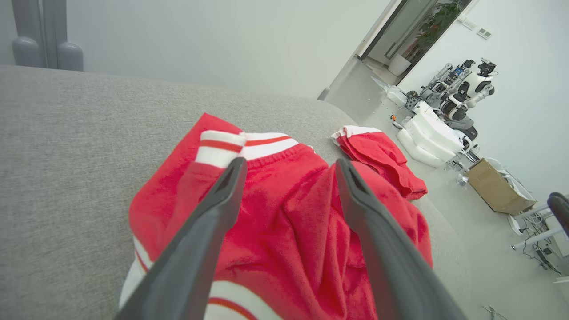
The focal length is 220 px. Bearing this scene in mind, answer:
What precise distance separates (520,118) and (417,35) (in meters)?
2.234

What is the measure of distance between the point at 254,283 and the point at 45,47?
61.4cm

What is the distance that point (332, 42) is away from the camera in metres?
0.873

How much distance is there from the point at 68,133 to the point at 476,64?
13.235ft

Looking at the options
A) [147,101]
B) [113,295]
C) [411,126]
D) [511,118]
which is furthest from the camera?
[511,118]

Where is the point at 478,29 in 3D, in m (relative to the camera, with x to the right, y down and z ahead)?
(2.593, -1.656, 2.761)

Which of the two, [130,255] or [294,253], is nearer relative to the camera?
[294,253]

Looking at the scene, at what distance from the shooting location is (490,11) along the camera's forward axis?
103.29 inches

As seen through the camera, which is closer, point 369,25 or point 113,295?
point 113,295

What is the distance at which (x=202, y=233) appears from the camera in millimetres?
66

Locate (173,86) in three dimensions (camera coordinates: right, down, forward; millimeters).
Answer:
(-153, -94, 298)

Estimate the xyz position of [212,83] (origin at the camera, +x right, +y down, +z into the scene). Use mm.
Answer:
(-232, -226, 702)

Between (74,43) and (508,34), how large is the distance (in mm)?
4054

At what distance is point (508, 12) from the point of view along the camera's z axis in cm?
246.2

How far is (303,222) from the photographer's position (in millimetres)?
116

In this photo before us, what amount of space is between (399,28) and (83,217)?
5149mm

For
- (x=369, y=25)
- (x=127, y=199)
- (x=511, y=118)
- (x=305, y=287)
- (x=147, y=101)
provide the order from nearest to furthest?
(x=305, y=287), (x=127, y=199), (x=147, y=101), (x=369, y=25), (x=511, y=118)

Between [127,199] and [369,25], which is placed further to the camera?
[369,25]

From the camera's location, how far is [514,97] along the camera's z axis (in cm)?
254.7

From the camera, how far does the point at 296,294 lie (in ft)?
0.321

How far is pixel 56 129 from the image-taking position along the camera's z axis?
0.559 ft

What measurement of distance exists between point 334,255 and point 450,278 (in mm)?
318

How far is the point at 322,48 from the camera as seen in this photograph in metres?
0.868
